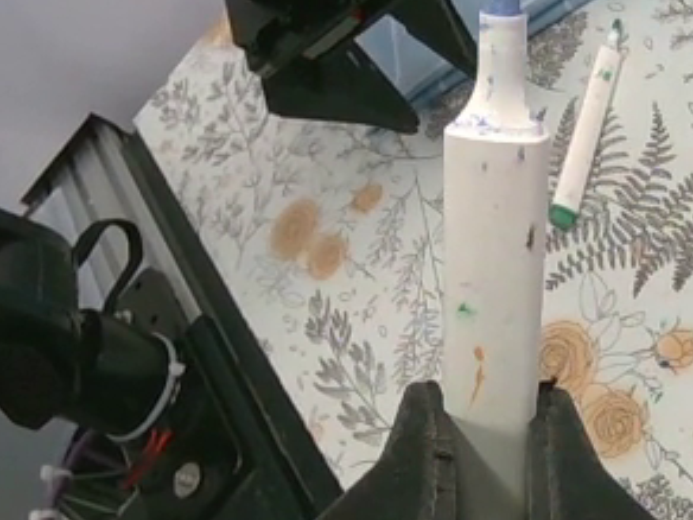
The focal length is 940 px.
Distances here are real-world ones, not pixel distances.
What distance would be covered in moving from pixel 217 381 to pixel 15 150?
0.350 metres

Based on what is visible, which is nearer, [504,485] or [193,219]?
[504,485]

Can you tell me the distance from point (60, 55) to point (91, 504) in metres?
0.360

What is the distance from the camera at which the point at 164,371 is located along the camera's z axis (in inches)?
21.40

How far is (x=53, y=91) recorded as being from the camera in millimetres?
776

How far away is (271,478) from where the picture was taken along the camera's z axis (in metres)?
0.477

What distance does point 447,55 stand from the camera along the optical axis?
410 mm

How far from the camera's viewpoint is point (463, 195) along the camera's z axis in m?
0.112

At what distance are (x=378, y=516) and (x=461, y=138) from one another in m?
0.044

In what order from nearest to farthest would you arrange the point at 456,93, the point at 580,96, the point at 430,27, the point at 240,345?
the point at 430,27 → the point at 580,96 → the point at 456,93 → the point at 240,345

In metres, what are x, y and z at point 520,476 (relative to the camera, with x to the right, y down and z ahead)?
(0.024, 0.029, 0.124)

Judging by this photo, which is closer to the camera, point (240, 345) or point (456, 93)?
point (456, 93)

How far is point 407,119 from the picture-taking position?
46.4 centimetres

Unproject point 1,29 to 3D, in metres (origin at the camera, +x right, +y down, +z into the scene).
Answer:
(-0.248, -0.168, 0.738)

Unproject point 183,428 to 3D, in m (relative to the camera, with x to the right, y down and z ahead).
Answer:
(-0.088, 0.094, 0.536)

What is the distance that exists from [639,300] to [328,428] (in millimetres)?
172

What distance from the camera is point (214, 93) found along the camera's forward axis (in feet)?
2.276

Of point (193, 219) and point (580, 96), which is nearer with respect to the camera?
point (580, 96)

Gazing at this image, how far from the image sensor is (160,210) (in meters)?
0.671

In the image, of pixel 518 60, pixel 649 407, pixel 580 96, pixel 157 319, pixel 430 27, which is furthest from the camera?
pixel 157 319

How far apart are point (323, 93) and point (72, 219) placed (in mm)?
392

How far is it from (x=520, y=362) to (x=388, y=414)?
0.327 metres

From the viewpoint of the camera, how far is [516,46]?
4.18 inches
